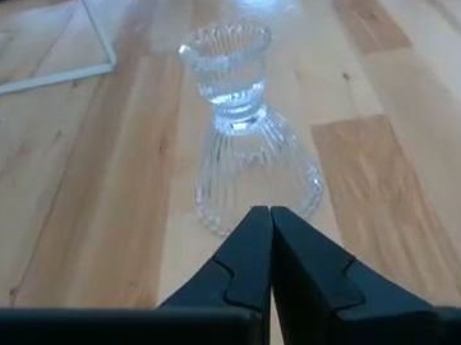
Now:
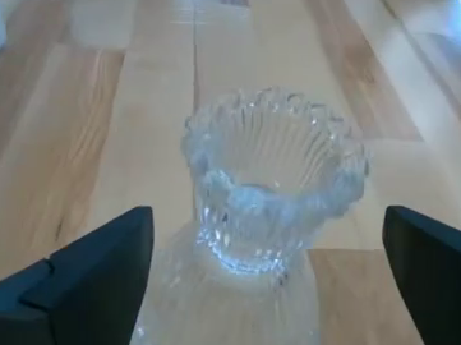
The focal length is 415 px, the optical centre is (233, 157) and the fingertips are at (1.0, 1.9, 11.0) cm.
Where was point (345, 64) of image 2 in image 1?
[350, 12]
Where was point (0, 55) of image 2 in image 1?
[114, 71]
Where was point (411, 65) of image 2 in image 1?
out of view
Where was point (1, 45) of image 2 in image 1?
[114, 64]
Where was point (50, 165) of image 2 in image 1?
[150, 120]
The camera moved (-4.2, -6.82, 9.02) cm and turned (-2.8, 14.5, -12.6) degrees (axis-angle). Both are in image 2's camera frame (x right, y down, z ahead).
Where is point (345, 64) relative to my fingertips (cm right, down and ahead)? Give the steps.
Match in image 1: (350, 12)
Lens distortion: small
With the camera's turn undone = (350, 12) rotated by (2.8, -14.5, 12.6) degrees = (274, 13)
Disparity in x = 274 − 345 = -71 px
Pixels from centre = 274 − 233 = 41 px
Depth = (focal length × move right − pixels from centre × move ahead) / disparity = (415 × (-4.2) − 41 × 9.02) / (-71) = (-1743 − 369.82) / (-71) = -2112.82 / (-71) = 29.8 cm
Right of the camera = (x − centre x) × depth / focal length = (345 − 233) × 29.8 / 415 = 8.0 cm
Down from the camera = (y − centre y) × depth / focal length = (64 − 157) × 29.8 / 415 = -6.7 cm
Offset = (right, down, depth) − fingertips = (8.0, -6.7, 29.8) − (1.0, 1.9, 11.0) = (7.0, -8.6, 18.8) cm
Would closing now pinch that exact spot? no
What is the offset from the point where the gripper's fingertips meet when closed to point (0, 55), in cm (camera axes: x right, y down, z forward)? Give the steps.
Match in image 1: (114, 71)
Lens distortion: small
With the camera's turn undone = (114, 71) rotated by (2.8, -14.5, 12.6) degrees = (15, 0)
Disparity in y = 0 − 55 = -55 px
Pixels from centre = 0 − 157 = -157 px
Depth = (focal length × move down − pixels from centre × move ahead) / disparity = (415 × (-6.82) − (-157) × 9.02) / (-55) = (-2830.3 − (-1416.14)) / (-55) = -1414.16 / (-55) = 25.7 cm
Right of the camera ≈ -14.7 cm
Down from the camera ≈ -6.4 cm
Offset = (right, down, depth) − fingertips = (-14.7, -6.4, 25.7) − (1.0, 1.9, 11.0) = (-15.7, -8.3, 14.7) cm
Would closing now pinch that exact spot? no
